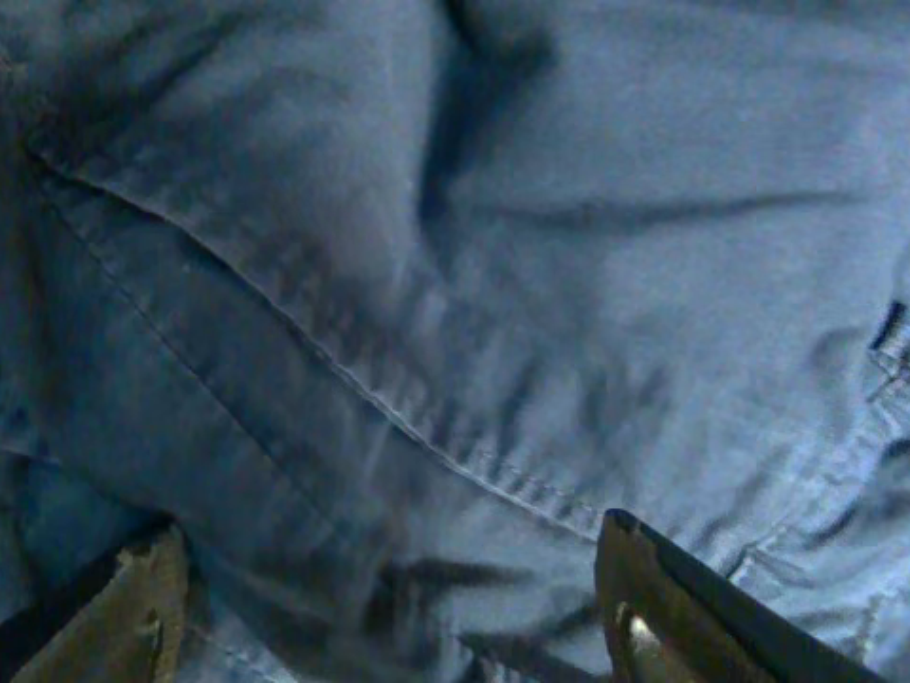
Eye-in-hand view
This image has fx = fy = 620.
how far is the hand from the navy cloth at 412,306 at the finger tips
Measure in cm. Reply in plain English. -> The gap between the jaw tips and the navy cloth at 412,306 is about 4.4 cm.
